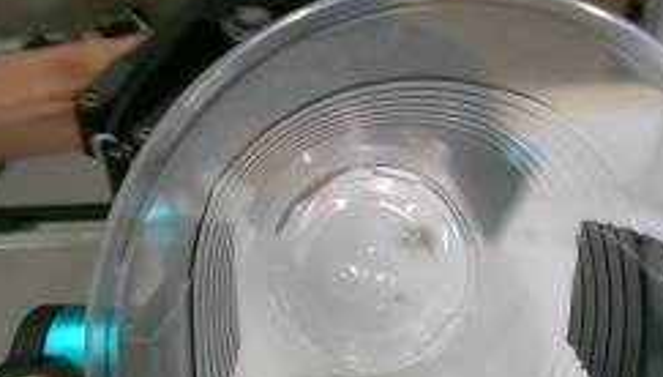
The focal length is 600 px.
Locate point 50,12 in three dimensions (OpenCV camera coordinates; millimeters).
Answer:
(-1109, -691, 2423)

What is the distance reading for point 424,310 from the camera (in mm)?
123

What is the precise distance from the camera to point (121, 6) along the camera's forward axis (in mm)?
2431

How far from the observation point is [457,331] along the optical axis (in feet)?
0.399

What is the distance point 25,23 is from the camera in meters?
2.438

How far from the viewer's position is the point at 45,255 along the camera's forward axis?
1.450m

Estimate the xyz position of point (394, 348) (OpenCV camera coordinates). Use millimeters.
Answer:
(13, 34, 123)

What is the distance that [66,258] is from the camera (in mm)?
1432

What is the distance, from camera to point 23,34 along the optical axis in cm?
245.8

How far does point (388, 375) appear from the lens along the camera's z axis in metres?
0.122

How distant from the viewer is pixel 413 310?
0.122 metres

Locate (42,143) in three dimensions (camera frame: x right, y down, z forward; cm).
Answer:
(-16.0, -2.4, 33.3)
